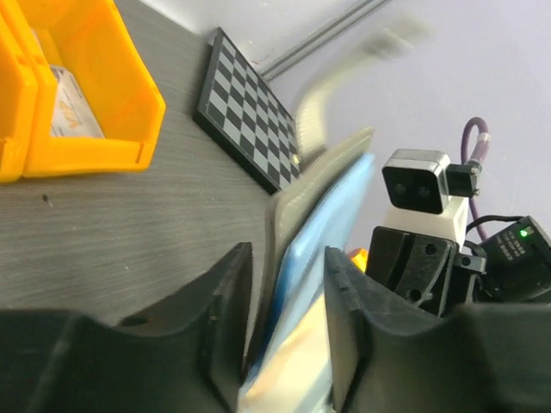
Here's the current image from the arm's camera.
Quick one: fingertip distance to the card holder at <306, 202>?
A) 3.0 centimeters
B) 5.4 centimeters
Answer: A)
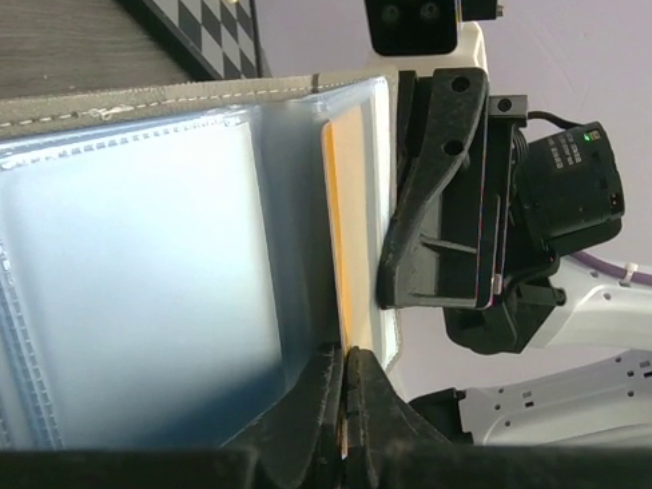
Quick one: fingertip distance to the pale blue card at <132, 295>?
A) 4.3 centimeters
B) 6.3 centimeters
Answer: B)
